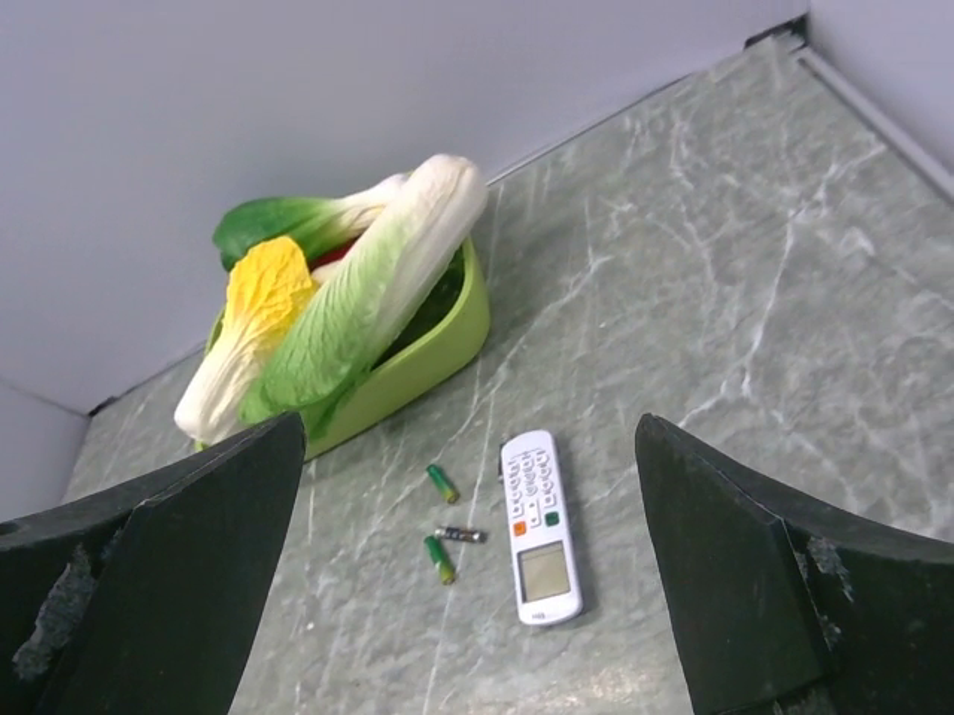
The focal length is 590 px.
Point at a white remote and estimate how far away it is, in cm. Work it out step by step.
Position in the image: (540, 526)
Opposite edges: (520, 434), (553, 624)
Apparent size = √((553 − 520)² + (624 − 434)²) = 193 px
True size ≈ 14.5 cm
Distance from the camera = focal length × true size / apparent size = 590 × 14.5 / 193 = 44.3 cm
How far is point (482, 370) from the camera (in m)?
0.567
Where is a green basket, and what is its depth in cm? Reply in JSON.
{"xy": [425, 358], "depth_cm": 52.7}
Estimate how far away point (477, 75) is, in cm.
63.2
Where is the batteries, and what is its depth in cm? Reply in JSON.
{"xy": [464, 534], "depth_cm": 47.3}
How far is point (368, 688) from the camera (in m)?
0.450
